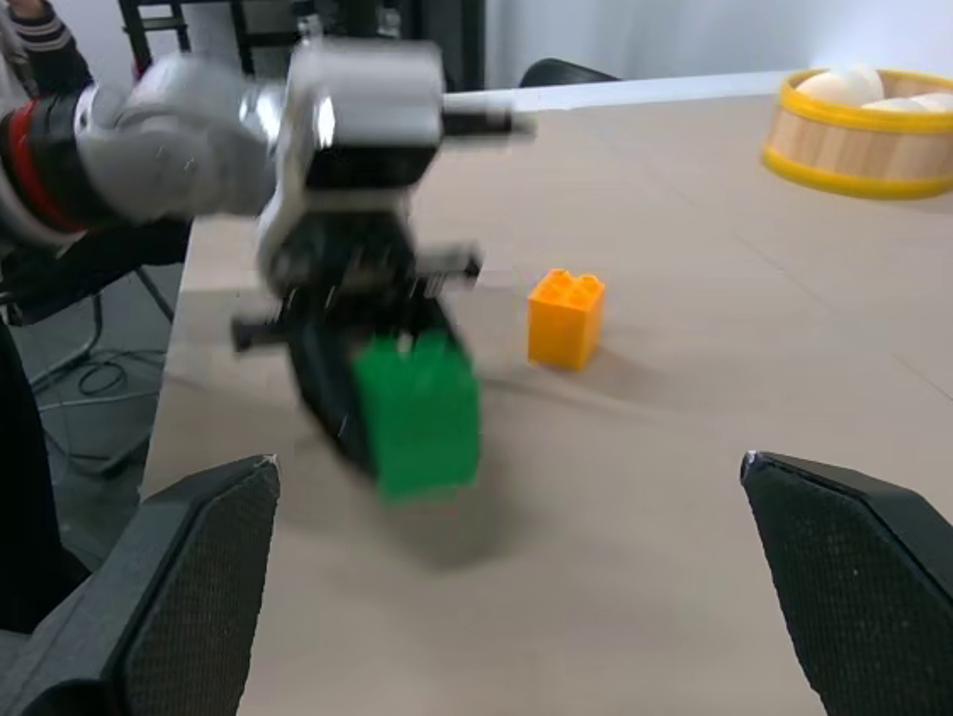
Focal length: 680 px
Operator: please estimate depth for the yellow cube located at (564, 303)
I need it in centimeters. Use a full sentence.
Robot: Seen from the camera, the yellow cube located at (564, 303) lies at a depth of 32.3 cm.
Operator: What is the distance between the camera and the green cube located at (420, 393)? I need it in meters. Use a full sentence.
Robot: The green cube located at (420, 393) lies at roughly 0.209 m from the camera.
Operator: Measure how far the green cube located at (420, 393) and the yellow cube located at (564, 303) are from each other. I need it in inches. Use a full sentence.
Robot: A straight line from the green cube located at (420, 393) to the yellow cube located at (564, 303) would be 5.5 in long.
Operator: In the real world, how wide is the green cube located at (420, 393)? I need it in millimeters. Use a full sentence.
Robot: The width across the green cube located at (420, 393) works out to 37 mm.
